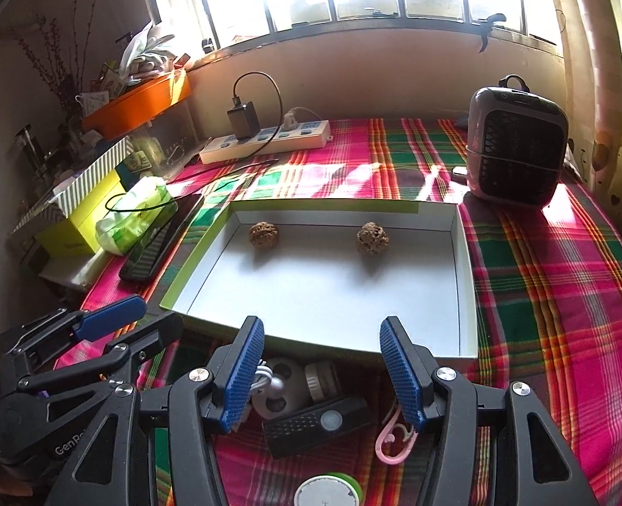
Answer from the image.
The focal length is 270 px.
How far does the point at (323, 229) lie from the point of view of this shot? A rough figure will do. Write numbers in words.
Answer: twenty-seven centimetres
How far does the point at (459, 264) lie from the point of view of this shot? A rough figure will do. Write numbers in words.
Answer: twenty centimetres
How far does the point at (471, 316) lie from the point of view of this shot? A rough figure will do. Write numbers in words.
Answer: fifteen centimetres
